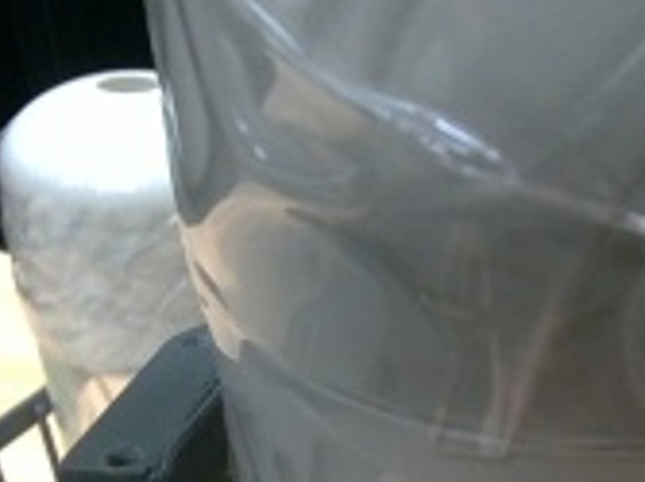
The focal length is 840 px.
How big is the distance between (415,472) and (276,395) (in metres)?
0.012

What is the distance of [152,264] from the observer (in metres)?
0.182

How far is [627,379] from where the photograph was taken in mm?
52

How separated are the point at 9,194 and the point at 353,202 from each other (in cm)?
15.1

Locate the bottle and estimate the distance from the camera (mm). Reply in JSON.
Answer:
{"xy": [600, 241], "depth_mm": 48}

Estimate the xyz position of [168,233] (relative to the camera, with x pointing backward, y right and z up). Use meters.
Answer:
(-0.181, -0.031, 0.001)

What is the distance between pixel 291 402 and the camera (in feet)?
0.205

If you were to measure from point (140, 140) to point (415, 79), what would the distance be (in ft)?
0.462

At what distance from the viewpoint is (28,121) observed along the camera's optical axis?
189 millimetres

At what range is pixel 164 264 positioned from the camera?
0.183 meters

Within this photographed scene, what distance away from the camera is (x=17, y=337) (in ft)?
1.634

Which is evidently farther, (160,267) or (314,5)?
(160,267)

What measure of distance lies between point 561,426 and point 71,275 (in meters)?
0.147

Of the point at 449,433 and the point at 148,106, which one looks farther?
the point at 148,106

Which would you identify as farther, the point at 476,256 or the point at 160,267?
the point at 160,267

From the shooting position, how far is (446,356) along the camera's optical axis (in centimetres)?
5.4

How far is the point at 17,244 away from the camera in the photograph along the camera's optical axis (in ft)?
0.625

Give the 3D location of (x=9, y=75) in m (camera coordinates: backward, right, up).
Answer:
(-1.493, -0.502, 0.267)
